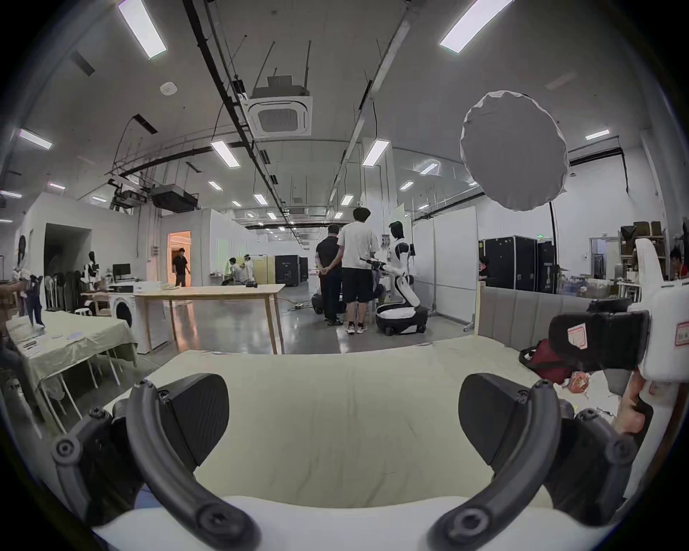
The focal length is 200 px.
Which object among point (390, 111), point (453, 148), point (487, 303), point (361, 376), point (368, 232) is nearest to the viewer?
point (361, 376)

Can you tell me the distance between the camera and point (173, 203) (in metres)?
4.81

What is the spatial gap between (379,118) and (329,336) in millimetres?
5649

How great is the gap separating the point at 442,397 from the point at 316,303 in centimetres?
339.2

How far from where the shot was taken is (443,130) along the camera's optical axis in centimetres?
475.5

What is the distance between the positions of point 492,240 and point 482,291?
3489mm

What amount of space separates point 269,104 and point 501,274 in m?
5.14

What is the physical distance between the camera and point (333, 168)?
7.52 metres

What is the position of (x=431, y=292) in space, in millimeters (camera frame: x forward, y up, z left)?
(3578, -312, -1607)

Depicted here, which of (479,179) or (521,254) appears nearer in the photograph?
(479,179)

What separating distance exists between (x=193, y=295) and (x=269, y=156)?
6.64m

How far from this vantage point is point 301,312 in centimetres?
407.3

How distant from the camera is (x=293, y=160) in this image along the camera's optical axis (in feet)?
22.13

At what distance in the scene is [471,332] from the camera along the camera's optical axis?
2.43 meters

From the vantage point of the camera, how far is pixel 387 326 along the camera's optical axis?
2602 mm

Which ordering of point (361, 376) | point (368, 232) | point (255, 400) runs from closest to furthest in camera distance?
point (255, 400), point (361, 376), point (368, 232)

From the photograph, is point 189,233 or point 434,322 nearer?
point 434,322

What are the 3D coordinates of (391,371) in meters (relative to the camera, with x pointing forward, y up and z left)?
(0.897, -0.461, -0.225)

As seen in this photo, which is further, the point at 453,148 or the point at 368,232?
the point at 453,148

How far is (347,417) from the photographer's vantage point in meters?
0.58

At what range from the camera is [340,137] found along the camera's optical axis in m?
5.58

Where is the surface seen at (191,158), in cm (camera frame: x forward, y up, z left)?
(519.6, 428.3, 557.0)

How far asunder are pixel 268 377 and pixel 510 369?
116.4 cm
